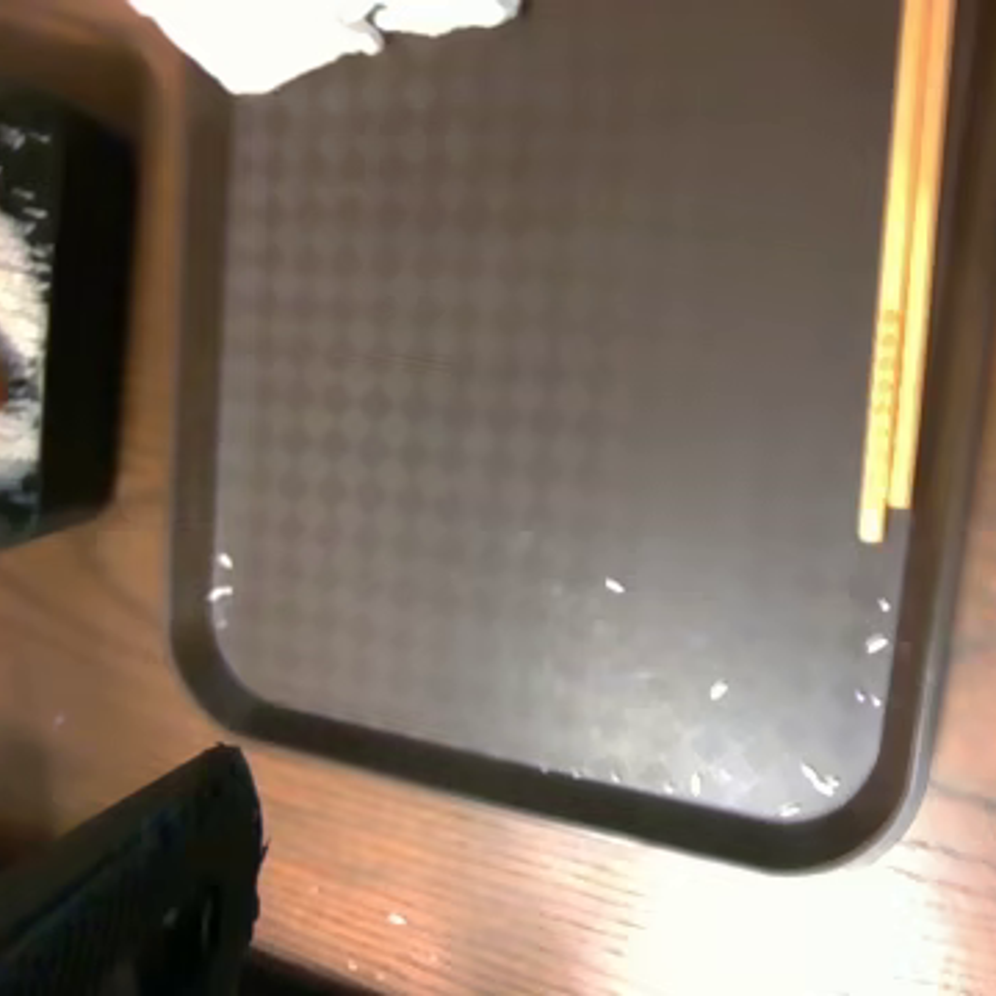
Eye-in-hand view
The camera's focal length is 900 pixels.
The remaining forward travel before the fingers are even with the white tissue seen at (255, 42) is 29.1 cm.
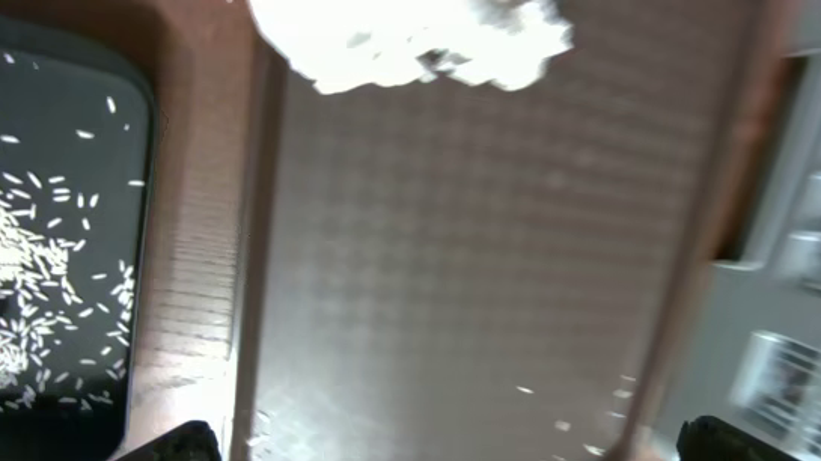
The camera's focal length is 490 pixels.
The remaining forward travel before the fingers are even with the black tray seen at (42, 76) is 14.5 cm.
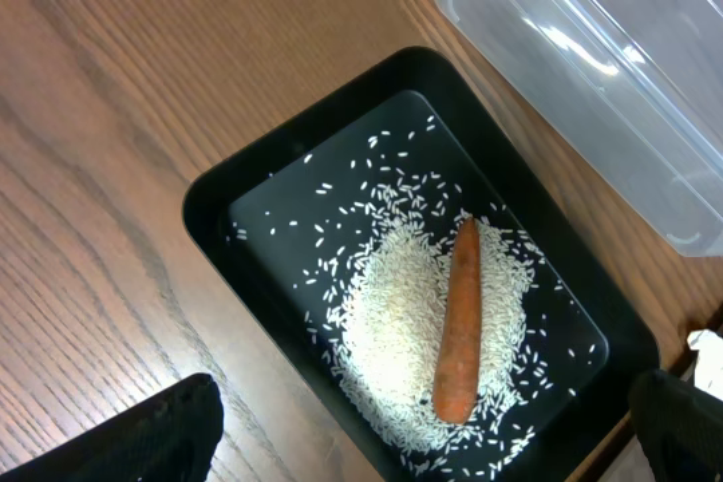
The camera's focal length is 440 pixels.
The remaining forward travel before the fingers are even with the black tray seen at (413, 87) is 25.0 cm.
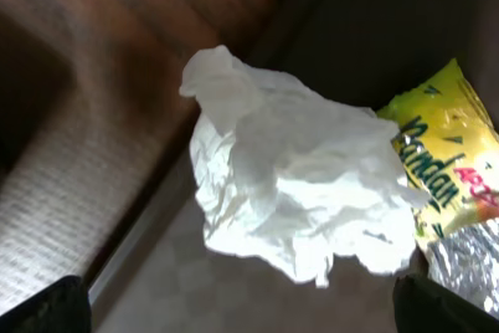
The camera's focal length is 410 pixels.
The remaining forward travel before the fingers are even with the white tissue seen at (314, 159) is 3.4 cm.
